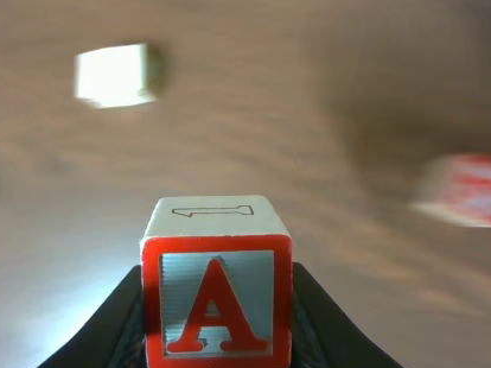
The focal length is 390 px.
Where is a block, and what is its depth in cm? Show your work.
Pixel: (217, 241)
Endpoints: (142, 283), (291, 283)
Size in the image = 291 − 142 = 149 px
Actual size ≈ 2.9 cm
Depth = focal length × actual size / size in the image = 390 × 2.9 / 149 = 7.6 cm
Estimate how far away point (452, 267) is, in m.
0.215
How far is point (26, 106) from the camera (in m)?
0.279
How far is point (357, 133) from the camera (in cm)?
23.6
